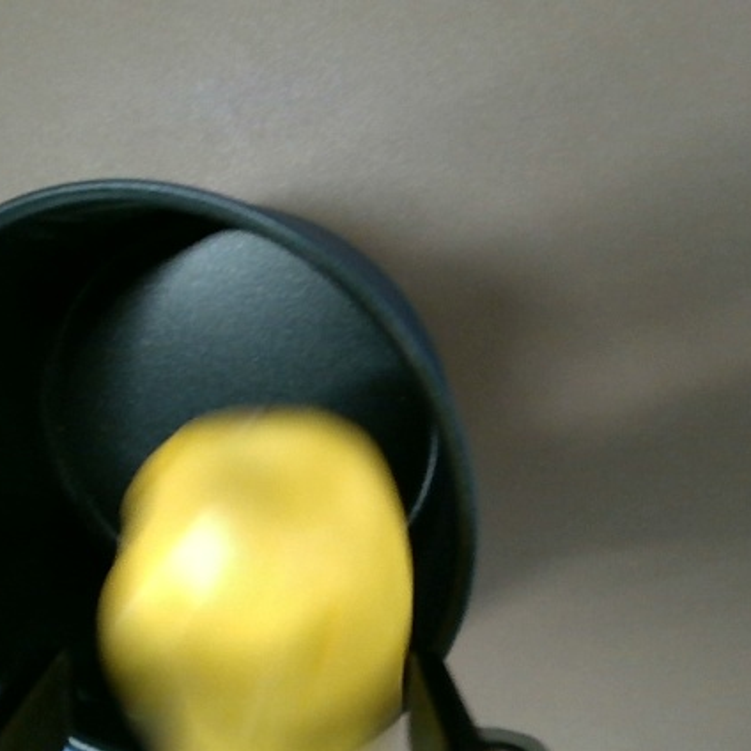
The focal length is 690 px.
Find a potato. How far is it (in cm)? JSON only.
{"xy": [261, 585], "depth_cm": 14.6}
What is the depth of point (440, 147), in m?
0.216
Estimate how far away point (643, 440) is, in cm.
22.9
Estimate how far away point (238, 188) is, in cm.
23.4
